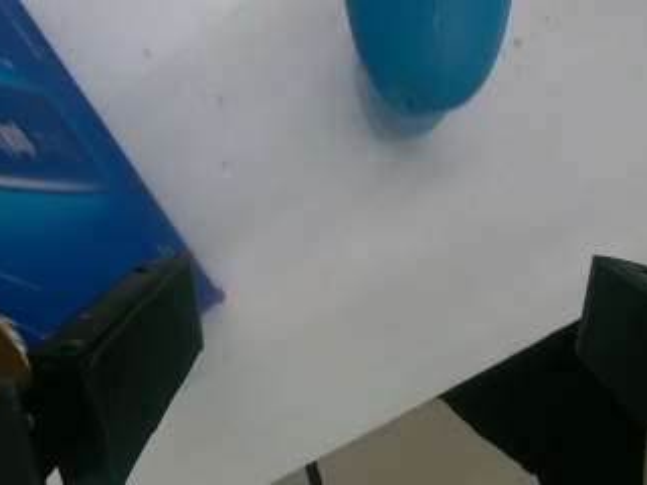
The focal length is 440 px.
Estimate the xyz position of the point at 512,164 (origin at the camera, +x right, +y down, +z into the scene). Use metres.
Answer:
(0.142, -0.058, 0.322)

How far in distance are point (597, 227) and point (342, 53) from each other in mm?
231

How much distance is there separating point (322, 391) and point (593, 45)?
1.094ft

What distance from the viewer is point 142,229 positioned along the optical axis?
29.2 cm

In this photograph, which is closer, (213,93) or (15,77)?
(15,77)

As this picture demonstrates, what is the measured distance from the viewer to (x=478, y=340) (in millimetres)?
343

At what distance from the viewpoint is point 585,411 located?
487 mm

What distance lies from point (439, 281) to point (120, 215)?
0.758ft

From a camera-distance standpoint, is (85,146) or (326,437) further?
(326,437)

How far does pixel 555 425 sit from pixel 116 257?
501mm

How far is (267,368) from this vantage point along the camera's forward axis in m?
0.362

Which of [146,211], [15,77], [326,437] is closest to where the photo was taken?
[15,77]

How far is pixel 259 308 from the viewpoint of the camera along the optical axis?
35.4cm

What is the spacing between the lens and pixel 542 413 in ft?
1.630

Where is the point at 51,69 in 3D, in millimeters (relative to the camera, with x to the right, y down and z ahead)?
(-178, -113, 294)

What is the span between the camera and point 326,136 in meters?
0.329

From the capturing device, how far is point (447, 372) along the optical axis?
350 mm

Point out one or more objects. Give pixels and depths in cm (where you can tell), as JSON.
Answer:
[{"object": "bottle", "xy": [427, 51]}, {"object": "box", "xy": [7, 172], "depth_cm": 21.5}]
